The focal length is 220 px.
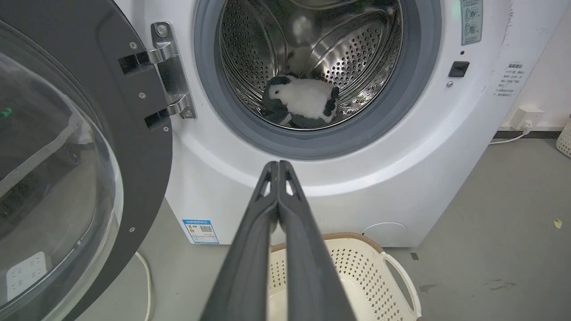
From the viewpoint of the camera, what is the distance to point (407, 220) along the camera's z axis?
0.51 metres

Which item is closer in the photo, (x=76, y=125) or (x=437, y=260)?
(x=76, y=125)

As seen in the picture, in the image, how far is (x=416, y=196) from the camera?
455 mm

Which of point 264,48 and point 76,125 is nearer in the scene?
point 76,125

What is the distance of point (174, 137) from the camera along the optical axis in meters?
0.40

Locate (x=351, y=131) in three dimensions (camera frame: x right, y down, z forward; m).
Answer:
(0.124, -0.070, 0.412)

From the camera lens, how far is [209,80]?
34.4cm

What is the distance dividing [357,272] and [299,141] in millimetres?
347

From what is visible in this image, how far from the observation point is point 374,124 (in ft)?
1.25

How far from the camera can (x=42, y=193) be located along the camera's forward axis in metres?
0.25

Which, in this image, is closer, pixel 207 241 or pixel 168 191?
pixel 168 191

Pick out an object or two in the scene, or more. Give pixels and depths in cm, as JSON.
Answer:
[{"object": "plush toy", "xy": [300, 100], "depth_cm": 61.5}]

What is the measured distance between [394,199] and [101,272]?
20.65 inches

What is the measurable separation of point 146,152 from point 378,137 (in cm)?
37.6

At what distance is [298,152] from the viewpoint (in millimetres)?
422

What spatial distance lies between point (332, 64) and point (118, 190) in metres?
0.67

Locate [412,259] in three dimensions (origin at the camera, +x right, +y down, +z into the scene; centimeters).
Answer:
(35.1, 25.0, 59.7)

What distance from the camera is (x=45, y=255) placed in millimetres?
264
